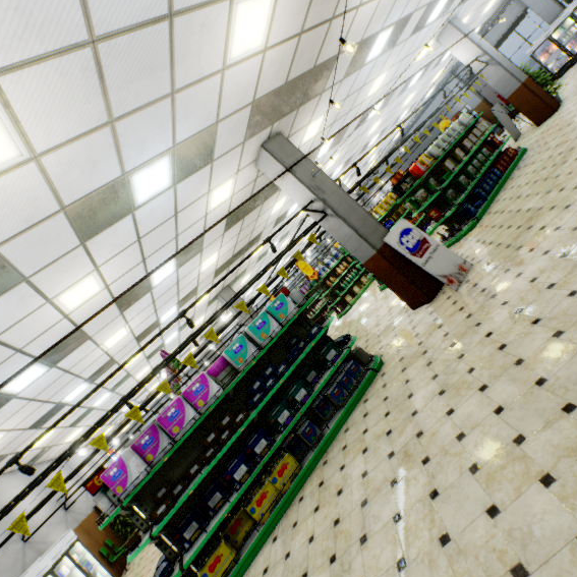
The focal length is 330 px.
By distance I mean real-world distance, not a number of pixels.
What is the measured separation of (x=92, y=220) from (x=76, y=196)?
0.59 m

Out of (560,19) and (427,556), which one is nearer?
(427,556)

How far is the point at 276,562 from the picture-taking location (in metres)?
4.13

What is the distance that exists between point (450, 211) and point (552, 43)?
1643cm

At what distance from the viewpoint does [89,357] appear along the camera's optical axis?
8.37m

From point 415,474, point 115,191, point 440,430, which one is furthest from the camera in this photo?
point 115,191

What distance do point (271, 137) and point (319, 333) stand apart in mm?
4462

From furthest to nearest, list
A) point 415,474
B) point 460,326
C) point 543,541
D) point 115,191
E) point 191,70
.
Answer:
point 460,326 → point 115,191 → point 191,70 → point 415,474 → point 543,541

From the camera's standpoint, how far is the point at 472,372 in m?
3.91

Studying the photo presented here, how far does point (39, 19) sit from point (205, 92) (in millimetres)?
2288

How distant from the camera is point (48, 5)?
2430mm

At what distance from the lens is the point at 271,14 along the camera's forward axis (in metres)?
4.42

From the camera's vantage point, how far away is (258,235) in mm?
13262

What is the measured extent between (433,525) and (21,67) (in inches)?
198

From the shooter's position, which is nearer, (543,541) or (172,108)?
(543,541)

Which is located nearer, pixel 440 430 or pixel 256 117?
pixel 440 430

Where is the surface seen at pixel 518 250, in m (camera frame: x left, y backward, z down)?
(-3.79, -5.49, -0.62)

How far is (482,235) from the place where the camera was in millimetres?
7648

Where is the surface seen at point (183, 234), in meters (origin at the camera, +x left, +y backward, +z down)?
(2.41, -7.41, -1.24)

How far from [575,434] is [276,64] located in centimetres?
604

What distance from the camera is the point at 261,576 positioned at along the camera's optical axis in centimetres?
416

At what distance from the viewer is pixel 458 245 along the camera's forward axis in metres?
8.65

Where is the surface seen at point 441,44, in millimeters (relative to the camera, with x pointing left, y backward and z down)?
(-5744, -12491, -9223)
